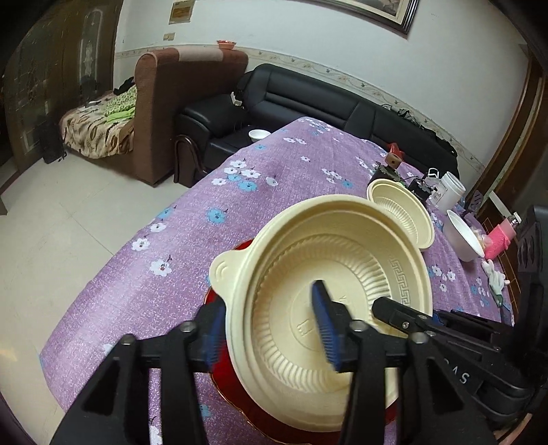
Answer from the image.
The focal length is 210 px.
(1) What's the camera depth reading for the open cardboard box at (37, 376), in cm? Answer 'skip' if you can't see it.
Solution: skip
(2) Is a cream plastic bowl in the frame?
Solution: Yes.
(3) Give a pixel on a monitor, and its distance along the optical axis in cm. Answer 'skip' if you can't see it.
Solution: skip
